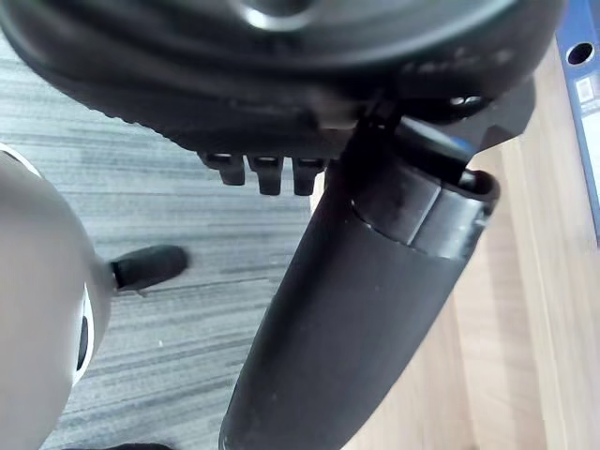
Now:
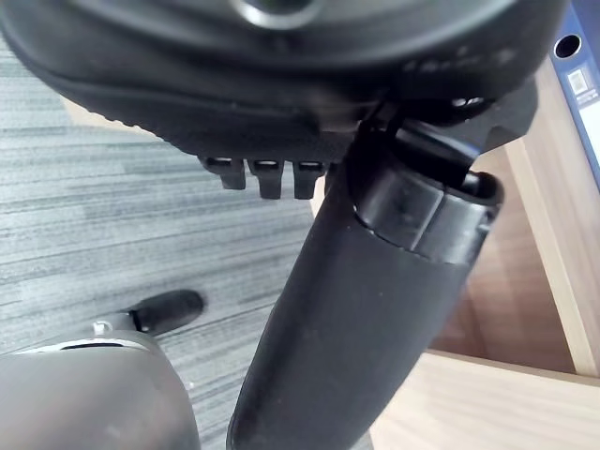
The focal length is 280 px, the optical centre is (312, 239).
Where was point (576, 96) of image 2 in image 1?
[581, 103]
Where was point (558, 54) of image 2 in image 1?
[569, 61]
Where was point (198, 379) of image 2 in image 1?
[167, 339]
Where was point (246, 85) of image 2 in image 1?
on the gripper
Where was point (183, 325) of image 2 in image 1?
[162, 283]
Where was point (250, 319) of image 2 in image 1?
[230, 290]
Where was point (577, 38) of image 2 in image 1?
[590, 46]
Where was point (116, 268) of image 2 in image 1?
[104, 216]
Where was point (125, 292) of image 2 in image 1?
[108, 241]
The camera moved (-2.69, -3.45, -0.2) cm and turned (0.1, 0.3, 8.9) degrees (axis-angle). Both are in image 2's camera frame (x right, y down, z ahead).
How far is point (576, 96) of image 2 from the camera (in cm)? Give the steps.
Same point in image 1: (581, 103)
Lens distortion: small
Without the rotation = (581, 103) rotated by (-0.1, -0.3, -8.9) degrees = (554, 65)
Parallax in y = 65 - 96 = -31 px
Pixels from centre = 65 - 239 = -174 px
Depth = (focal length × move down - pixels from centre × move ahead) / parallax = (280 × (-3.45) - (-174) × (-0.2)) / (-31) = (-966 - 34.8) / (-31) = -1000.8 / (-31) = 32.3 cm
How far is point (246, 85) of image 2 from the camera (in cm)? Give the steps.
Same point in image 1: it moves with the camera, so can't triangulate
Depth by eye ≈ 4.4 cm
